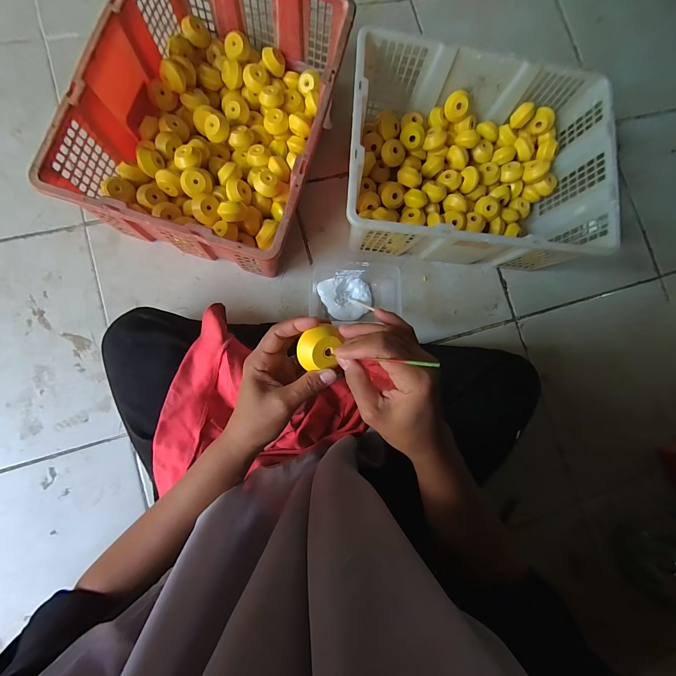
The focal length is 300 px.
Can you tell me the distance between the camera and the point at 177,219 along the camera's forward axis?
535mm

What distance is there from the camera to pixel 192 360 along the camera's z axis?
1.437 ft

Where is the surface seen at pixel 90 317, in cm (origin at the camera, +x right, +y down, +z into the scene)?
(-45.2, -3.7, 54.7)

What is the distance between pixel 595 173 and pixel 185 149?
0.74m

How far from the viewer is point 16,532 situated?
0.50 metres

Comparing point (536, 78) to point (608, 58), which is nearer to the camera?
point (536, 78)

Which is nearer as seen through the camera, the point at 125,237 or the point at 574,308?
the point at 125,237

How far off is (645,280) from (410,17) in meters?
0.84

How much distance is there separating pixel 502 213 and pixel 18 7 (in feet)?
3.51

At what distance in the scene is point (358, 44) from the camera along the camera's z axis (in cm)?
49.6

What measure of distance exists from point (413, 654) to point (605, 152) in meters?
0.78

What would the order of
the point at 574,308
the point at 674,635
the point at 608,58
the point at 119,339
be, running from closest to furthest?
the point at 119,339 < the point at 674,635 < the point at 574,308 < the point at 608,58

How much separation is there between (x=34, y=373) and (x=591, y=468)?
43.61 inches

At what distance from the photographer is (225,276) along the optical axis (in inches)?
23.10

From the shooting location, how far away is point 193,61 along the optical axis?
58.8 centimetres

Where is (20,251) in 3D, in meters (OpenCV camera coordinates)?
(-0.583, -0.158, 0.550)

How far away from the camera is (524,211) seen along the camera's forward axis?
0.66 m

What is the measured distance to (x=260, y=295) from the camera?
595mm

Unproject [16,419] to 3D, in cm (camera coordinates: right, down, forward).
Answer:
(-55.2, 14.0, 51.3)

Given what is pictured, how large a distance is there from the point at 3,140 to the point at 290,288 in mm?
606

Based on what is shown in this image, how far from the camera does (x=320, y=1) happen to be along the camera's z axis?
518 mm

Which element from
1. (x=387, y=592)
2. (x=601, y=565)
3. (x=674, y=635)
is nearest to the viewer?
(x=387, y=592)
